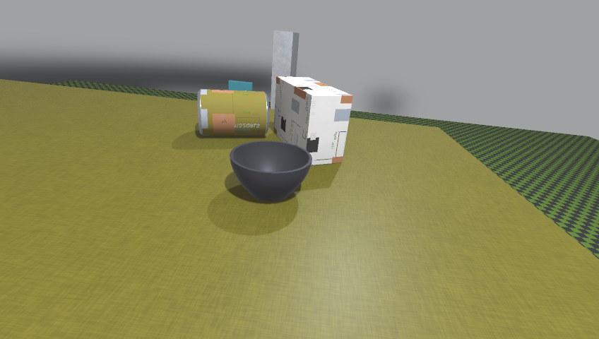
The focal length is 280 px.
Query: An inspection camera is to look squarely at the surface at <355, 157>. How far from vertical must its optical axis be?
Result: 0°
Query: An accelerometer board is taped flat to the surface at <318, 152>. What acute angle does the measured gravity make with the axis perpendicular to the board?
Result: 90°
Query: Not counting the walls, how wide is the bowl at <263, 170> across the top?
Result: 83 mm
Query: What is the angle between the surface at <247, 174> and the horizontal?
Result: 80°
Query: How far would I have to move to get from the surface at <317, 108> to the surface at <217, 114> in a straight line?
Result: 164 mm
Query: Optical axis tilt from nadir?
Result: 65°
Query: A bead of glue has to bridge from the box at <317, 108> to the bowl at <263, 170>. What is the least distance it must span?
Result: 41 mm
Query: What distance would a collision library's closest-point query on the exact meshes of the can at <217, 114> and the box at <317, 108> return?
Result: 16 mm
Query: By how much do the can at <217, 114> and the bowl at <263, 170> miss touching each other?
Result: 117 mm
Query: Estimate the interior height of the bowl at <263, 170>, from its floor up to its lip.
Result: 42 mm
